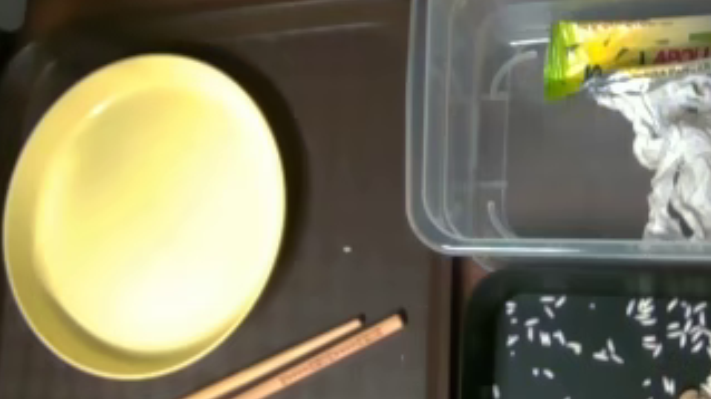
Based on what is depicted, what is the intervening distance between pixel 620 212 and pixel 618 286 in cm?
3.5

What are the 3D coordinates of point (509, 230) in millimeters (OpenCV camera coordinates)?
(76, 16, 357)

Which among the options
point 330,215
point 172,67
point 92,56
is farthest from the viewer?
point 92,56

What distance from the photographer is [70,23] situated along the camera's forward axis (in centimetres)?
47.9

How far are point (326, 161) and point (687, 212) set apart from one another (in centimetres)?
18.3

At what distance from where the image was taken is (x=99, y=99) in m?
0.442

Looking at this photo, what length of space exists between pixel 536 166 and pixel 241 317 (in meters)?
0.171

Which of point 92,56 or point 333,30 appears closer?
point 333,30

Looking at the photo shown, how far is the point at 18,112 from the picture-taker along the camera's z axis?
1.523 feet

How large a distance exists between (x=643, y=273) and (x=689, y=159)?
56 millimetres

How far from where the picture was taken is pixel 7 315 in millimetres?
448

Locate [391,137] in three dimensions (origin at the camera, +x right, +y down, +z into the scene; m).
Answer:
(0.019, -0.033, 0.389)

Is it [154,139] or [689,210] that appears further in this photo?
[154,139]

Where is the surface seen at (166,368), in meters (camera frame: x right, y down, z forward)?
(-0.103, 0.093, 0.391)

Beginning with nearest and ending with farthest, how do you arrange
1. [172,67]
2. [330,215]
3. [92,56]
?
[330,215]
[172,67]
[92,56]

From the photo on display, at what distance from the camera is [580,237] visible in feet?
1.135

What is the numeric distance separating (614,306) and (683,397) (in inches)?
1.97

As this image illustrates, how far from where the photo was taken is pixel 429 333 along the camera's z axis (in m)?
0.363

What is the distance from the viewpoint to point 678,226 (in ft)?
1.050

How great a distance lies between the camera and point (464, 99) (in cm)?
32.6

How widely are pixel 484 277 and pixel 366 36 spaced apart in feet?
0.488

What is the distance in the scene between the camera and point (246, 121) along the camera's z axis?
0.408 m

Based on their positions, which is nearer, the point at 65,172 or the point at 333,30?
the point at 333,30
